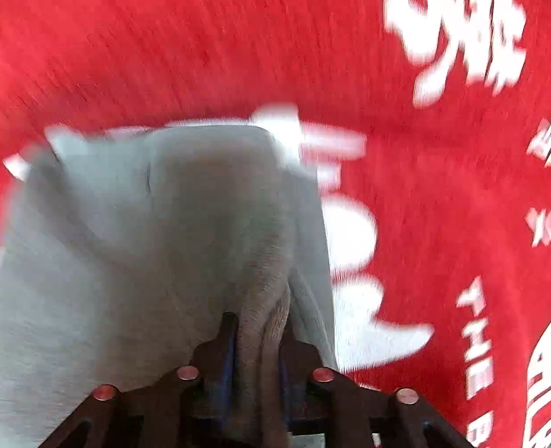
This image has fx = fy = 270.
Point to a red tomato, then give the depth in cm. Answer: This photo doesn't show any red tomato.
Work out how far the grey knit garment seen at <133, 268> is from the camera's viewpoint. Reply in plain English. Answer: Along the camera's viewing axis, the grey knit garment seen at <133, 268> is 14.8 cm out.
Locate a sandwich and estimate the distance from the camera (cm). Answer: The camera can't see the sandwich from here.
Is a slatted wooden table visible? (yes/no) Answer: No.
